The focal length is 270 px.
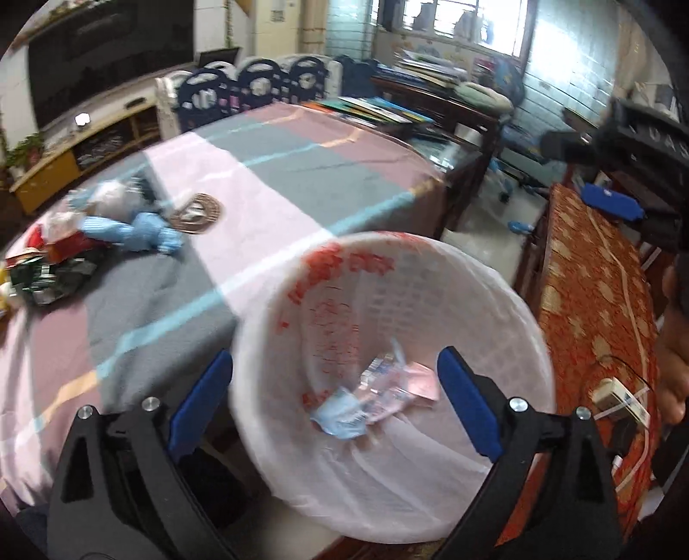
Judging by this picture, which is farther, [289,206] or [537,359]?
[289,206]

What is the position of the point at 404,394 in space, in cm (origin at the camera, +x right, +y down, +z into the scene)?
(9.7, 16.0, 32.4)

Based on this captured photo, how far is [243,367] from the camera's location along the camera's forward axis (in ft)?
0.562

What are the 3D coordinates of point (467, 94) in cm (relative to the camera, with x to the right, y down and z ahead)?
(47.4, -64.3, 67.9)

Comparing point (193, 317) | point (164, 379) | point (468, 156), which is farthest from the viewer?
point (468, 156)

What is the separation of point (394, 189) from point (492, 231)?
102.5 cm

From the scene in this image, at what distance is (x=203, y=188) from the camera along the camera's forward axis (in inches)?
13.24

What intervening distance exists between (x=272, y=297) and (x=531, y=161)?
237.4cm

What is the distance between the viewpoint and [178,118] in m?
1.099

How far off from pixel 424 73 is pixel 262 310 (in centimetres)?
103.6

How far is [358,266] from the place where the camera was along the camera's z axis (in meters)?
0.279

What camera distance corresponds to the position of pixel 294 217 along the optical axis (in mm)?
299

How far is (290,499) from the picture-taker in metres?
0.117

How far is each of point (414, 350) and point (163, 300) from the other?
1.023ft

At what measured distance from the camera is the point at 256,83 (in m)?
1.269

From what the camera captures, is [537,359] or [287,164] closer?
[537,359]

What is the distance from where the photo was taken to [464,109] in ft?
2.325

